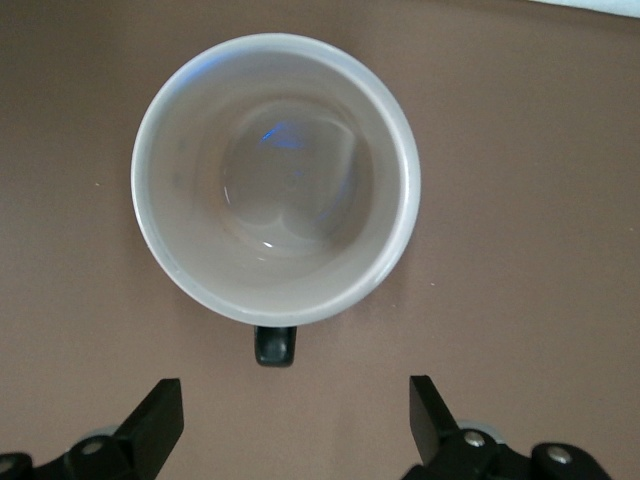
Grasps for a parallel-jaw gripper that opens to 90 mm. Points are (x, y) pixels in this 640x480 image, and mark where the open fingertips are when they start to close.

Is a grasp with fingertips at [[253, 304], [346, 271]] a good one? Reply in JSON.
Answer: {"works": false, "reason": "too_narrow"}

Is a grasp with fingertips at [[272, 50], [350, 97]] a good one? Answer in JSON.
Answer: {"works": false, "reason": "too_narrow"}

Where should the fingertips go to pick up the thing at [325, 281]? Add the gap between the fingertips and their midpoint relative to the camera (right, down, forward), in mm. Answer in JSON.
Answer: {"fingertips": [[269, 236], [275, 337]], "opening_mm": 43, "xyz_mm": [-21, 19, 160]}

